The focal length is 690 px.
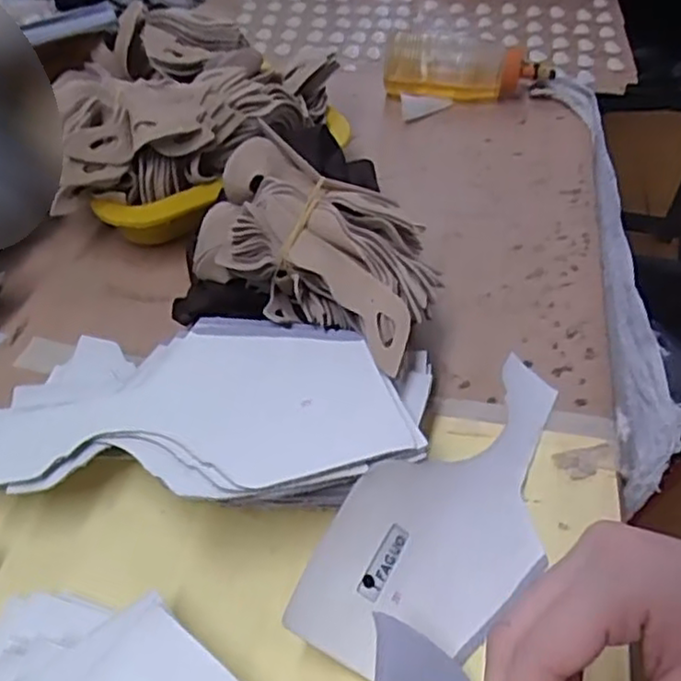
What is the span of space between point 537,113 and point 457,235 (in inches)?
6.75

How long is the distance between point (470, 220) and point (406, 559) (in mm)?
266

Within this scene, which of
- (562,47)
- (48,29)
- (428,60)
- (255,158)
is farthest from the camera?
(562,47)

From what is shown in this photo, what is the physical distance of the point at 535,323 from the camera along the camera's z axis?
43.0 centimetres

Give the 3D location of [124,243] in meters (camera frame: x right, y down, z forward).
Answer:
(-0.150, -0.067, 0.479)

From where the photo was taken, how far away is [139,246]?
1.565 ft

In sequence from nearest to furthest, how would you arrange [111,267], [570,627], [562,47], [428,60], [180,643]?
1. [570,627]
2. [180,643]
3. [111,267]
4. [428,60]
5. [562,47]

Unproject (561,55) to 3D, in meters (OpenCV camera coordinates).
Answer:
(0.230, -0.296, 0.722)

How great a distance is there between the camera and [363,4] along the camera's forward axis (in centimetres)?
80.7

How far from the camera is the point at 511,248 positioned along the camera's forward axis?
1.558ft

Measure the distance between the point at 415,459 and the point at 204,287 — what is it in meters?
0.168

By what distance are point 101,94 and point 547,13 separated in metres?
0.555

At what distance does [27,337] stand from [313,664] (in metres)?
0.260

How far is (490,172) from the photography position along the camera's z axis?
1.733ft

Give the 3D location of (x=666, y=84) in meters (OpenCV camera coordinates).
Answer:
(0.471, -0.370, 1.007)

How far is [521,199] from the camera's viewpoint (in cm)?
51.0

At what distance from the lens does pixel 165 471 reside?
31.6 centimetres

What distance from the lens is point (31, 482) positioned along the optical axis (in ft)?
1.062

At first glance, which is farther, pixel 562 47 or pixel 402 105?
pixel 562 47

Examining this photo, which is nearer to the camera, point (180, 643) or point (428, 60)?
point (180, 643)

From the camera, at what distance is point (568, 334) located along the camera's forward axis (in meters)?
0.423

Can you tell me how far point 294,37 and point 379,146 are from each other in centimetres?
27.9
